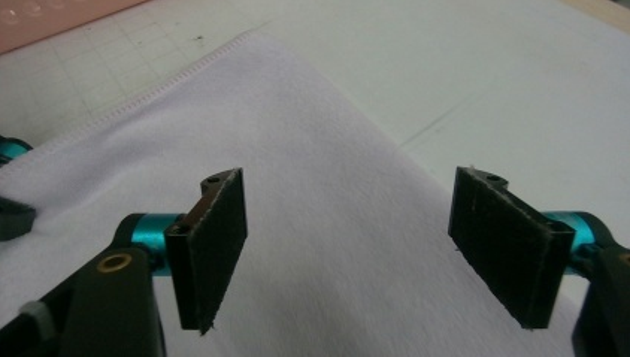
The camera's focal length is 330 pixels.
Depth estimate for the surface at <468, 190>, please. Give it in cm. 9.3 cm.
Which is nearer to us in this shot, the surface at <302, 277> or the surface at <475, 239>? The surface at <475, 239>.
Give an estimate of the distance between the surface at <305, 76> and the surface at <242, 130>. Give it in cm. 5.8 cm.
